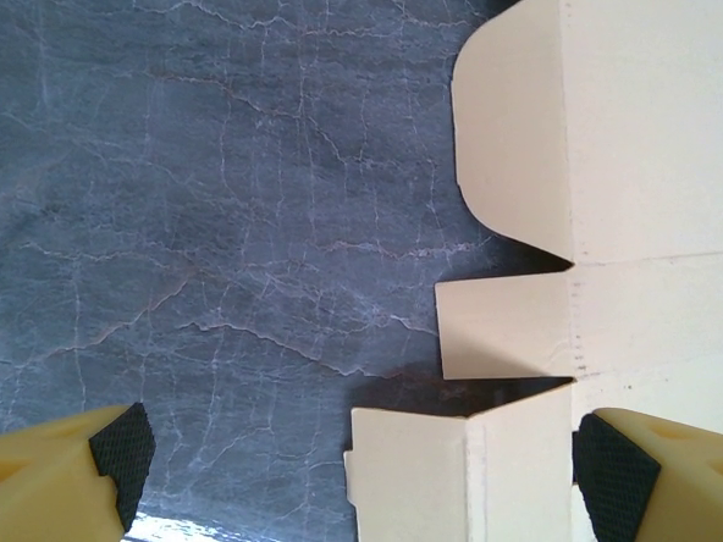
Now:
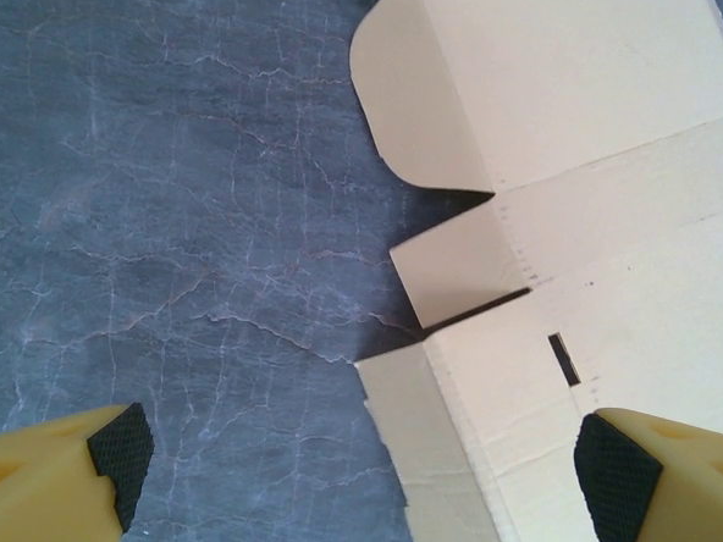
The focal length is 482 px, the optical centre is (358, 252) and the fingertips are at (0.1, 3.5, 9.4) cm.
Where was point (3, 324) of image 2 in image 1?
out of view
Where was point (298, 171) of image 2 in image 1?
[303, 145]
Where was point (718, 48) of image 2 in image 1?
out of view
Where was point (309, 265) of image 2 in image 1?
[318, 260]
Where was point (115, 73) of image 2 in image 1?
[69, 24]
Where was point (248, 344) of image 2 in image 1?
[246, 357]
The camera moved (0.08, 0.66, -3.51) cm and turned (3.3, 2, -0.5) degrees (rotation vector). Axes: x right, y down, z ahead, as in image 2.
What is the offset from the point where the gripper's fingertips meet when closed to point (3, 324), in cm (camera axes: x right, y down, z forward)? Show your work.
Same point in image 1: out of view, so can't triangulate
Depth: about 15.8 cm
Right of the camera: about -11.8 cm
Down from the camera: about 2.4 cm
From the fingertips = (right, down, depth) - fingertips = (-11.8, 2.4, 15.8) - (0.1, 3.5, 9.4) = (-11.9, -1.1, 6.4) cm
Would the fingertips close on that exact spot? no
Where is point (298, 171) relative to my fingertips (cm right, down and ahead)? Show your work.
Same point in image 1: (303, 145)
Lens distortion: small
Corrected for the turn = (303, 145) rotated by (-3.3, -2, 0.5) degrees = (287, 173)
Shift in x = 287 - 298 = -11 px
Pixels from centre = 287 - 358 = -71 px
Depth = (focal length * move right - pixels from centre * move ahead) / shift = (482 * 0.08 - (-71) * (-3.51)) / (-11) = (38.56 - 249.21) / (-11) = -210.65 / (-11) = 19.2 cm
Right of the camera = (x - centre x) * depth / focal length = (298 - 358) * 19.2 / 482 = -2.4 cm
Down from the camera = (y - centre y) * depth / focal length = (171 - 252) * 19.2 / 482 = -3.2 cm
From the fingertips = (right, down, depth) - fingertips = (-2.4, -3.2, 19.2) - (0.1, 3.5, 9.4) = (-2.5, -6.7, 9.8) cm
Would the fingertips close on that exact spot? no
